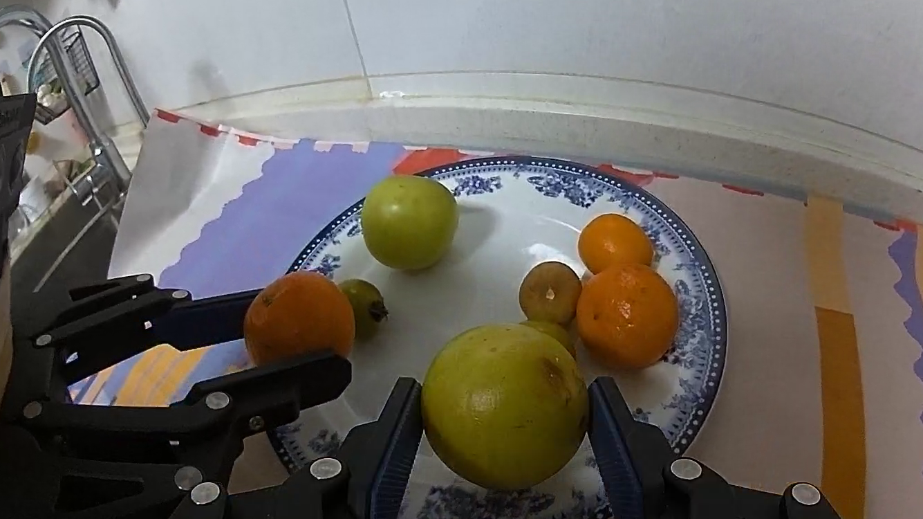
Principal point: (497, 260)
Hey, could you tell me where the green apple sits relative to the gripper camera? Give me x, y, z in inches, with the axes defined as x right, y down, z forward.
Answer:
(-1.7, -0.9, 7.6)
